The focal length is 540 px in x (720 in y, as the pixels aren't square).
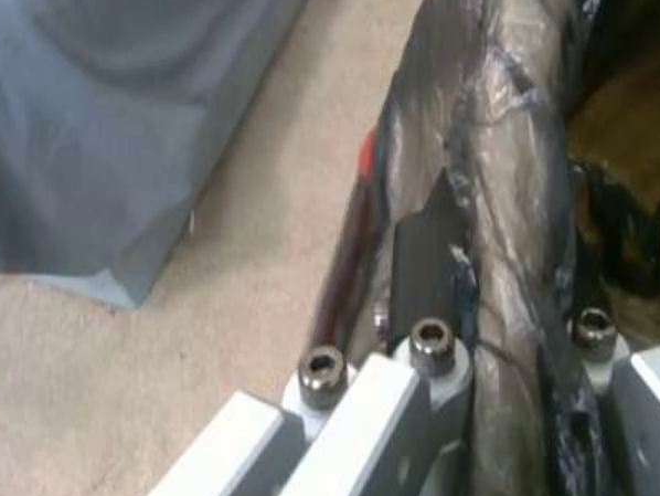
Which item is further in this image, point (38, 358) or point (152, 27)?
point (38, 358)

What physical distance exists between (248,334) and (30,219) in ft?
0.693

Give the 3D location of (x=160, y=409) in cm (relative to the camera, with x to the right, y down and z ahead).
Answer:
(-16.2, 11.8, 56.6)

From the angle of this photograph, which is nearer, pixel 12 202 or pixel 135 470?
pixel 12 202

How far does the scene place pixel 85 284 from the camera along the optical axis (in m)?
0.628

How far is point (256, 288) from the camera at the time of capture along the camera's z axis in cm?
60.3

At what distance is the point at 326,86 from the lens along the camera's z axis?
2.377ft

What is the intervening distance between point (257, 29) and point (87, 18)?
24.0 centimetres

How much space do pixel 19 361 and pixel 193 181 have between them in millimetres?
284

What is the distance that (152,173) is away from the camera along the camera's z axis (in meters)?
0.483

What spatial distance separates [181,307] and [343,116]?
0.258 m

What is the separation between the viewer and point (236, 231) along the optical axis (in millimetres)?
647

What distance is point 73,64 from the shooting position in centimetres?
43.1

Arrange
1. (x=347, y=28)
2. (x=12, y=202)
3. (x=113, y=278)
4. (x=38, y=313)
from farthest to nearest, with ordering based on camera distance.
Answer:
(x=347, y=28), (x=38, y=313), (x=113, y=278), (x=12, y=202)

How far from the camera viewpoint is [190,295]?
2.041ft

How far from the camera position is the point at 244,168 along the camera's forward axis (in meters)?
0.693

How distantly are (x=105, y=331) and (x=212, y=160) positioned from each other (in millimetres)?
179

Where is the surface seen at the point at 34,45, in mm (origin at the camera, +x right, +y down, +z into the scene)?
(-207, -109, 411)

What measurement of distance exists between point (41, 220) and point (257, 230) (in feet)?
0.763

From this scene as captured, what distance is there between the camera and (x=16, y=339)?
65.9 cm

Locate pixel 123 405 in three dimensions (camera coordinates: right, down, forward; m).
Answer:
(-0.201, 0.117, 0.580)

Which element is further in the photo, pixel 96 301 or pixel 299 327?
pixel 96 301

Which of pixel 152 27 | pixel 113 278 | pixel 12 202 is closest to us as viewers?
pixel 12 202
